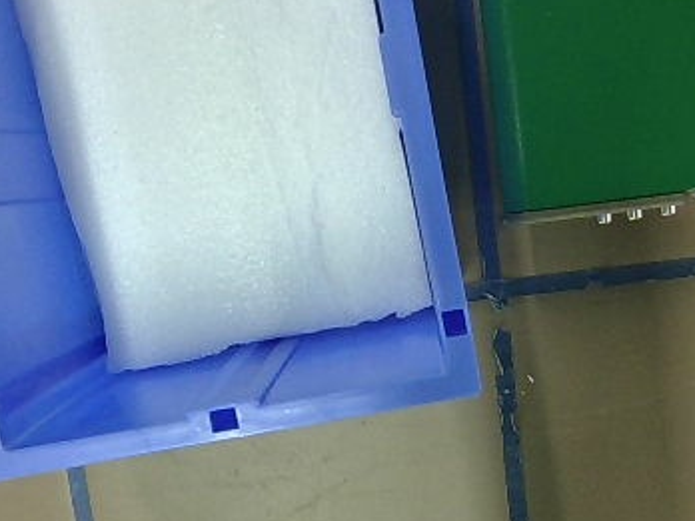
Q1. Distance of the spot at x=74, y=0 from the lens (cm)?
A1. The spot at x=74, y=0 sits about 45.2cm away.

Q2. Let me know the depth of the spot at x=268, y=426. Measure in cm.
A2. Around 35.6cm.

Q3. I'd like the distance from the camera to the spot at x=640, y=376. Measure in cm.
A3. Roughly 48.5cm from the viewpoint.

